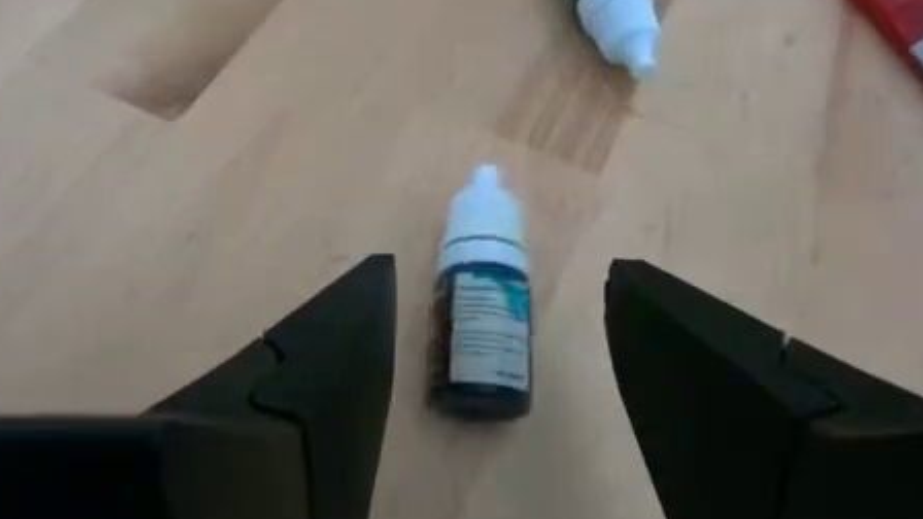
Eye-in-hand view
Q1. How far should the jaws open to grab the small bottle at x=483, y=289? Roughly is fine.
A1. 2 cm

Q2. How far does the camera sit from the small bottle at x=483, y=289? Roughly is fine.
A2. Roughly 12 cm from the viewpoint.

